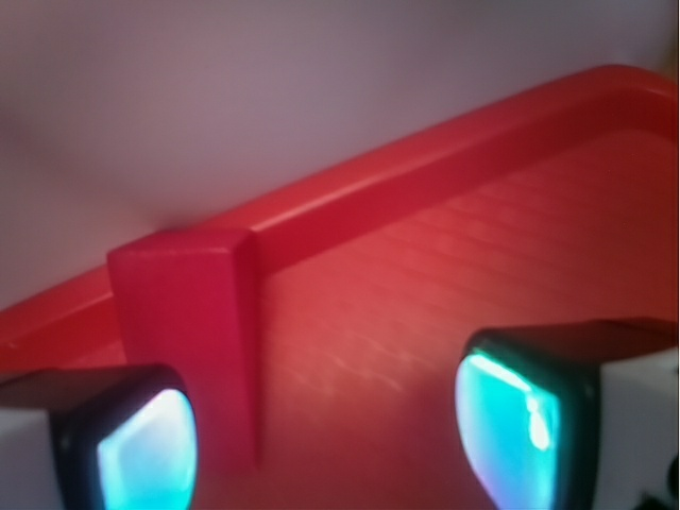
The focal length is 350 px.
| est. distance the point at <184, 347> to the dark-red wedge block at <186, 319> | 8 millimetres |
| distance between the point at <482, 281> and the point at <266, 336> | 67 millimetres |
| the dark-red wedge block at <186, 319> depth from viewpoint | 92 millimetres |
